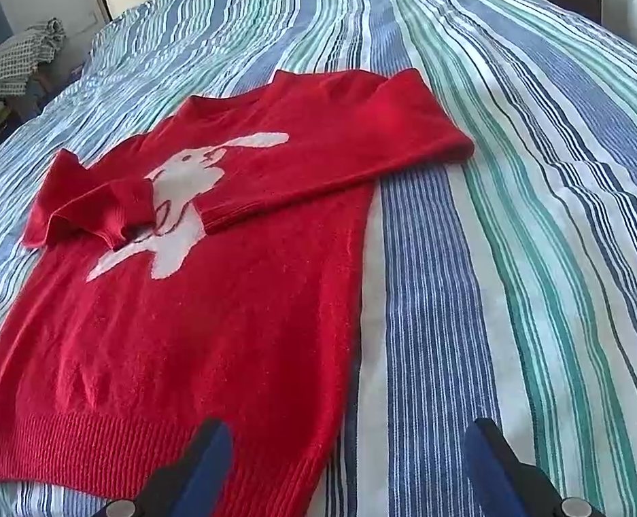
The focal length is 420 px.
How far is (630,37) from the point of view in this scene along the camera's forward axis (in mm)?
1228

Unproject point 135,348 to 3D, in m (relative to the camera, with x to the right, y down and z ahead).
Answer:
(-0.119, 0.055, 0.247)

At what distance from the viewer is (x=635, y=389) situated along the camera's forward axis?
15.6cm

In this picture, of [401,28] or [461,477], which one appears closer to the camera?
[461,477]

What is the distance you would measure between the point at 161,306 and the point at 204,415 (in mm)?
91

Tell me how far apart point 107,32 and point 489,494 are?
2184 mm

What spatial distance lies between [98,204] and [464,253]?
0.340 metres

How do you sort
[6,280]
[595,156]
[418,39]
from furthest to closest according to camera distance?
[418,39], [6,280], [595,156]

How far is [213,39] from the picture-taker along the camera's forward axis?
3.466 ft

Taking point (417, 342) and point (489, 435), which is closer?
point (489, 435)

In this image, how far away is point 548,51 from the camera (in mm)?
435

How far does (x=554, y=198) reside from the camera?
0.265 metres

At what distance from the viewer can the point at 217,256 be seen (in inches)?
11.41

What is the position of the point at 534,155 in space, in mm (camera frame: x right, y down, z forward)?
(175, -90, 305)

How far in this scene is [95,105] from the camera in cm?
89.6

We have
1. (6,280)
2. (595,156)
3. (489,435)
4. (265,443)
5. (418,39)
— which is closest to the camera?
(489,435)

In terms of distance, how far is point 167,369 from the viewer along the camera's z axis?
0.759 feet

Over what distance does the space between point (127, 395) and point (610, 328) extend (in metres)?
0.281

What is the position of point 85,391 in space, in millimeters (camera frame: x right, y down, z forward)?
(-156, 82, 236)

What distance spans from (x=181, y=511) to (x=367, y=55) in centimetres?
59.0

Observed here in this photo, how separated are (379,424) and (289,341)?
70 millimetres

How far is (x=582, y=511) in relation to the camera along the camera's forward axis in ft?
0.194

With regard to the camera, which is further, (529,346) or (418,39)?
(418,39)
